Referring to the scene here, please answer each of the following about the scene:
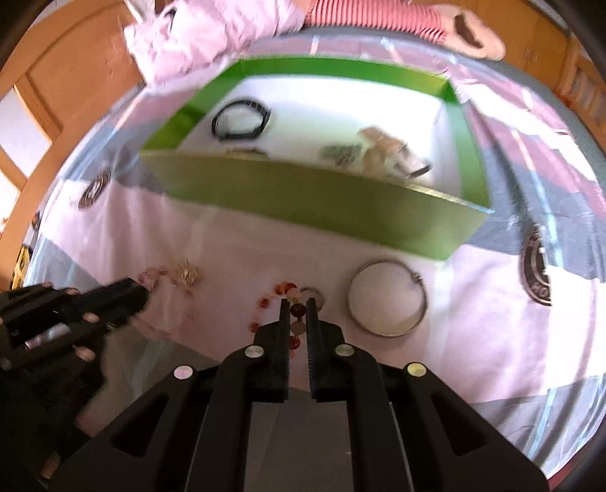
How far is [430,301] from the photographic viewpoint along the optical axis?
5.95 inches

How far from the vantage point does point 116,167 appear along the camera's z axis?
28.3 cm

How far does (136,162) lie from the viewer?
0.277m

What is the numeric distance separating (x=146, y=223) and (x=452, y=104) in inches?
13.93

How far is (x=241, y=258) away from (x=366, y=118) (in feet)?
0.732

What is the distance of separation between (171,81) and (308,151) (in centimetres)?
52.1

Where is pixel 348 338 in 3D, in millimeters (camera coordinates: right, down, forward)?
(34, 63, 149)

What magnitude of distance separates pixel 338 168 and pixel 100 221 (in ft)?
1.040

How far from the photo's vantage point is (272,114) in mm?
274

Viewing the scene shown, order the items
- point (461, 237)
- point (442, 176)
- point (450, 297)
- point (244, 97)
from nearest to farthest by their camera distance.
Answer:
point (461, 237) → point (450, 297) → point (442, 176) → point (244, 97)

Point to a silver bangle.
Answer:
[386,299]

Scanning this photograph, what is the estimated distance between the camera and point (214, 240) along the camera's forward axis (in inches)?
7.71

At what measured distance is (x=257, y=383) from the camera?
2.65 inches

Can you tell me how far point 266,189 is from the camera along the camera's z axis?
0.160m

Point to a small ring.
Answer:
(319, 296)

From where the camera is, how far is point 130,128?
0.346 metres

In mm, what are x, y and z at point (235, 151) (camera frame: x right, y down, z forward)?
(-73, -109, 245)

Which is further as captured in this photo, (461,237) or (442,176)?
(442,176)
